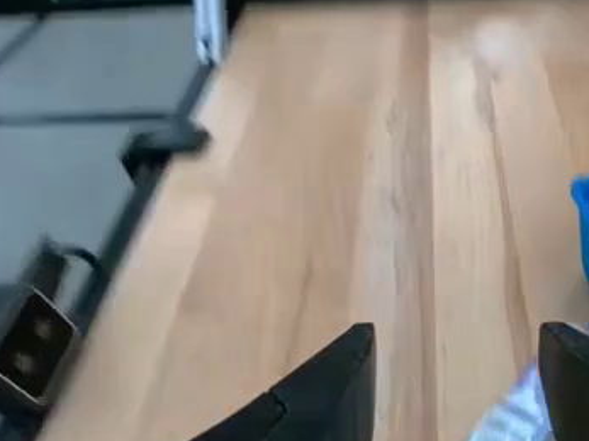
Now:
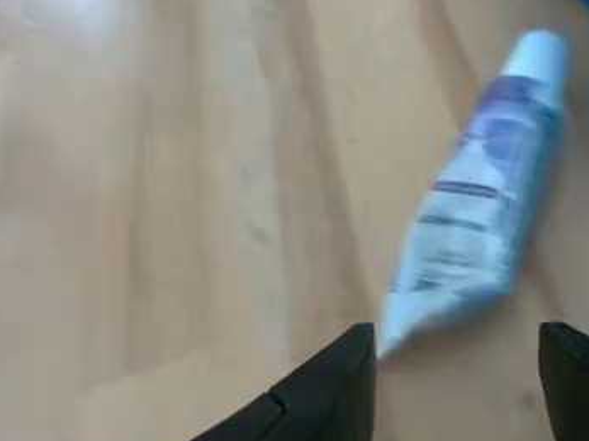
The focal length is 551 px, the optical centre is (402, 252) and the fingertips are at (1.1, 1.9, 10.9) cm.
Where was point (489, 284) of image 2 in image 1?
out of view
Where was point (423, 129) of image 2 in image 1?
[495, 366]
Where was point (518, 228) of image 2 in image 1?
out of view
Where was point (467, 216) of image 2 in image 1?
[518, 432]
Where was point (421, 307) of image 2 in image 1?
out of view
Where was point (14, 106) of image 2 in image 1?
[212, 237]
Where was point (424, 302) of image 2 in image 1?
out of view
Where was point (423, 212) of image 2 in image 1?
[490, 417]
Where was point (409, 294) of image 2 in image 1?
out of view
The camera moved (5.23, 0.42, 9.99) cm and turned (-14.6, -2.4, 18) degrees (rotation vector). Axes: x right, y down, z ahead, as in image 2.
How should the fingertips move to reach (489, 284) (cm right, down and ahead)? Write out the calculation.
In image 1: out of view, so can't triangulate
Depth ~ 13.0 cm
Right of the camera = (x - centre x) * depth / focal length = (489 - 402) * 13.0 / 551 = 2.1 cm
Down from the camera = (y - centre y) * depth / focal length = (284 - 252) * 13.0 / 551 = 0.8 cm
From the fingertips = (right, down, depth) - fingertips = (2.1, 0.8, 13.0) - (1.1, 1.9, 10.9) = (1.0, -1.1, 2.1) cm
Would closing now pinch that exact spot? no
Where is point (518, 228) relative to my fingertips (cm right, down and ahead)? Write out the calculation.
In image 1: out of view, so can't triangulate
Depth ~ 13.7 cm
Right of the camera = (x - centre x) * depth / focal length = (518 - 402) * 13.7 / 551 = 2.9 cm
Down from the camera = (y - centre y) * depth / focal length = (228 - 252) * 13.7 / 551 = -0.6 cm
From the fingertips = (right, down, depth) - fingertips = (2.9, -0.6, 13.7) - (1.1, 1.9, 10.9) = (1.8, -2.5, 2.8) cm
Would closing now pinch that exact spot? no
